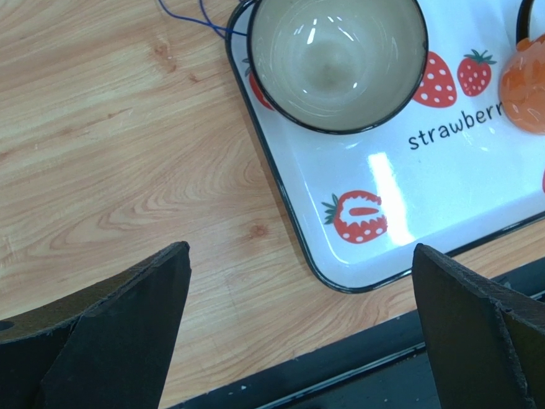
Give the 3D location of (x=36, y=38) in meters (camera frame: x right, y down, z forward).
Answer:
(-0.196, -0.138, 0.348)

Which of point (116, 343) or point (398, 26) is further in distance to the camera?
point (398, 26)

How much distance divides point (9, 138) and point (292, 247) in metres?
0.253

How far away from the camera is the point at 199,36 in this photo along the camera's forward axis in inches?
13.76

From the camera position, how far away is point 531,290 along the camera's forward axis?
1.217 ft

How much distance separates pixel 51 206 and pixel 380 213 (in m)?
0.280

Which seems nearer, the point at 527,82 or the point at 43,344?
the point at 43,344

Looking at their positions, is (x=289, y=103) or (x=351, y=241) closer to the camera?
(x=289, y=103)

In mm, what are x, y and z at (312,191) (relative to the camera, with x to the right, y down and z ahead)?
(35, -11, 348)

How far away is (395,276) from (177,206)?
0.196 meters

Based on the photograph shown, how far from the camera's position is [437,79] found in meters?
0.349

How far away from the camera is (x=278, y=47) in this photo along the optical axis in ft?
1.023

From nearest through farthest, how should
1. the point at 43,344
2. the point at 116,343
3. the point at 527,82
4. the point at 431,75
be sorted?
1. the point at 43,344
2. the point at 116,343
3. the point at 527,82
4. the point at 431,75

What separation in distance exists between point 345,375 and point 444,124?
0.799 ft

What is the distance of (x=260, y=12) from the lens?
11.20 inches

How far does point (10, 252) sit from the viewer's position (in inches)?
13.79

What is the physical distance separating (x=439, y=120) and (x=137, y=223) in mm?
279

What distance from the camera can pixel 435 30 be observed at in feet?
1.142

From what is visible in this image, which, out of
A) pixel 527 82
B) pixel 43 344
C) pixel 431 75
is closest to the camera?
pixel 43 344

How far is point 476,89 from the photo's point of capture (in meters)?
0.349

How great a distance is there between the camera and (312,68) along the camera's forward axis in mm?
337

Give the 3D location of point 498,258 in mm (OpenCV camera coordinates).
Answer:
(208, 50, 354)
